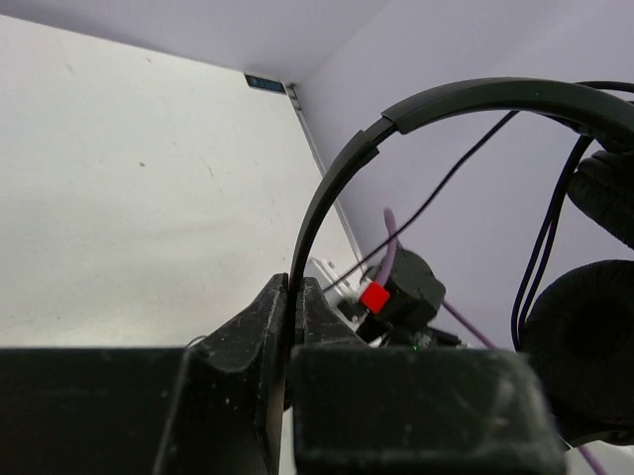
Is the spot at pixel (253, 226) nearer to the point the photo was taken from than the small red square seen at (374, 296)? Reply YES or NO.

NO.

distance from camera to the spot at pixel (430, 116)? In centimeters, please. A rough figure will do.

10 cm.

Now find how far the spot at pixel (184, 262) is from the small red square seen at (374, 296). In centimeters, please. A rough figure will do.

33 cm.

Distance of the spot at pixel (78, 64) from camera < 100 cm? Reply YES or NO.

YES.

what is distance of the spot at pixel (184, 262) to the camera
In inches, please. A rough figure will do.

21 in.

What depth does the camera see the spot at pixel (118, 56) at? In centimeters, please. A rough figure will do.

60 cm.

